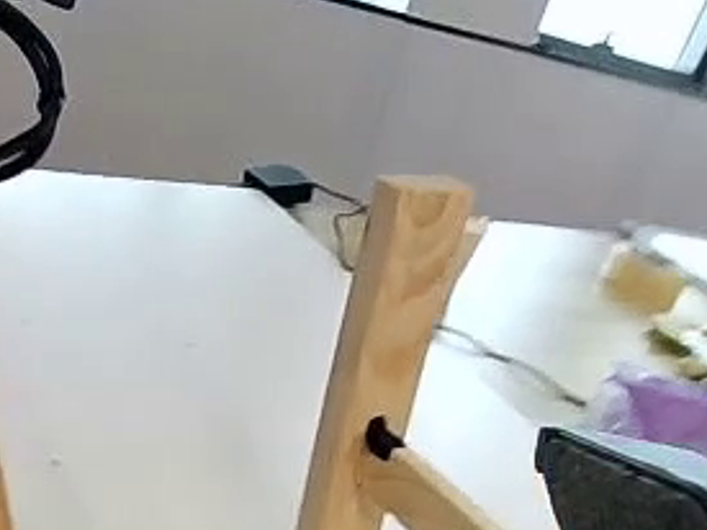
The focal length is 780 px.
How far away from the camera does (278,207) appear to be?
99.1 cm

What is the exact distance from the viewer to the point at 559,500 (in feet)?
0.33

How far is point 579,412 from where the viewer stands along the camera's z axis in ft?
2.36

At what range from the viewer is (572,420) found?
702 mm

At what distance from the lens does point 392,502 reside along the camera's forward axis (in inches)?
10.83

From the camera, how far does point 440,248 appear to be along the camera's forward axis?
0.26 meters

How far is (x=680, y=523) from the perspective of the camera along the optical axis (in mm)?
72
